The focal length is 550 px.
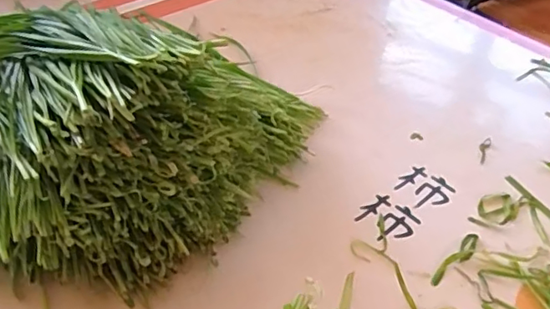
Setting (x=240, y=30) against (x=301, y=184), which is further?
(x=240, y=30)

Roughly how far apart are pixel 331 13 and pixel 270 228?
40.1 centimetres

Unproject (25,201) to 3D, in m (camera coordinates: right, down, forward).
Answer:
(-0.163, 0.031, 0.359)

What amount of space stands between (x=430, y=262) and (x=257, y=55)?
1.138 ft

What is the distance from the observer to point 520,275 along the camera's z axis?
0.44m

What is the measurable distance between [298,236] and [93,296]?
0.537ft

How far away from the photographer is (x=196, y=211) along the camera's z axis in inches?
16.03

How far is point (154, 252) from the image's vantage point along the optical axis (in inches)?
15.45

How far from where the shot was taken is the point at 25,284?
39.1cm

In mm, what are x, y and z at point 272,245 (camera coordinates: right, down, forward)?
(-2, 73, 444)

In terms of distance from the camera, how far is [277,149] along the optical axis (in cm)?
48.2

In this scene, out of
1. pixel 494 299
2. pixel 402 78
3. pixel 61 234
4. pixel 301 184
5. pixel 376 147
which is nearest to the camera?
pixel 61 234

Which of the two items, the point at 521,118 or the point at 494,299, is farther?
the point at 521,118

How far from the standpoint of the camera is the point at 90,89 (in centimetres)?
36.5

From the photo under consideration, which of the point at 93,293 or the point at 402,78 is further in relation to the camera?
the point at 402,78

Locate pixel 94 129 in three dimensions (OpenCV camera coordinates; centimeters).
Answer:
(-12.1, -1.7, 36.5)

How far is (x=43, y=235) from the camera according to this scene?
14.49 inches

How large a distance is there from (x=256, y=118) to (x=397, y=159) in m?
0.16

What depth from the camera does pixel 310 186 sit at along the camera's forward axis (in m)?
0.50

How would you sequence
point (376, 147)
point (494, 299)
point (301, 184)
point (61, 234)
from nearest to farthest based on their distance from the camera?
point (61, 234), point (494, 299), point (301, 184), point (376, 147)

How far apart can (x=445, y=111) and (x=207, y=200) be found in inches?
12.41

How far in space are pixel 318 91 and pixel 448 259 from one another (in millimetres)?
229

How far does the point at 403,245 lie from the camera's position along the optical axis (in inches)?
17.94
